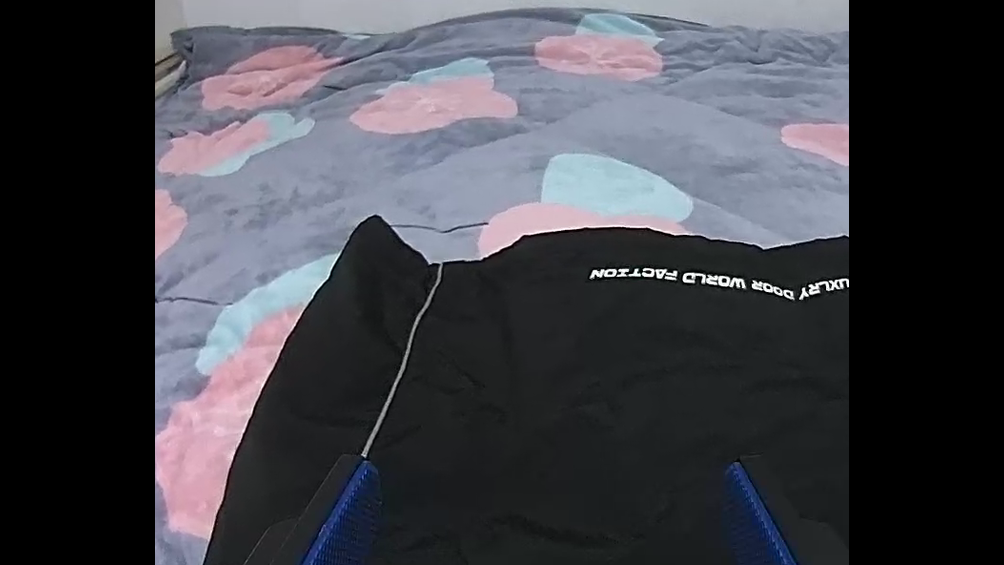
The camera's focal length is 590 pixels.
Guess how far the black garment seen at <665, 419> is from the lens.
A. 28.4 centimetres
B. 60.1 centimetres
A
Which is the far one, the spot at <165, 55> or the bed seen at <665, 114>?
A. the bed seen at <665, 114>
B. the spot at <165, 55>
B
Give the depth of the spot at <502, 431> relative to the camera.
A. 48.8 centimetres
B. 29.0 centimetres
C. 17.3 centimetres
B
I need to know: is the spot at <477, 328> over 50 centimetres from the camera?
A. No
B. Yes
A
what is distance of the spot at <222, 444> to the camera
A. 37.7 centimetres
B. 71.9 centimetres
A
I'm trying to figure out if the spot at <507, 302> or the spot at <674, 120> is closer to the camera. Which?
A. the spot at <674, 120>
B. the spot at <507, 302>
B
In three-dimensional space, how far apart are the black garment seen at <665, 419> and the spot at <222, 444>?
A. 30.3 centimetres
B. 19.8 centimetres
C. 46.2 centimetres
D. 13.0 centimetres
A
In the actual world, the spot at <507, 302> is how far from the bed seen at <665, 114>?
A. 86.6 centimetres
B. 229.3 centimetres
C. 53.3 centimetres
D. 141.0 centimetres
C
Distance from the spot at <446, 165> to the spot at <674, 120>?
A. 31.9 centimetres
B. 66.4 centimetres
A
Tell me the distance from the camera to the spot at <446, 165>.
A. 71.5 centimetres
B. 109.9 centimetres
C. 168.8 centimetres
A
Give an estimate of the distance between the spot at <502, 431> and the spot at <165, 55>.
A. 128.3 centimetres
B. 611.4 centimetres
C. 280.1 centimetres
A
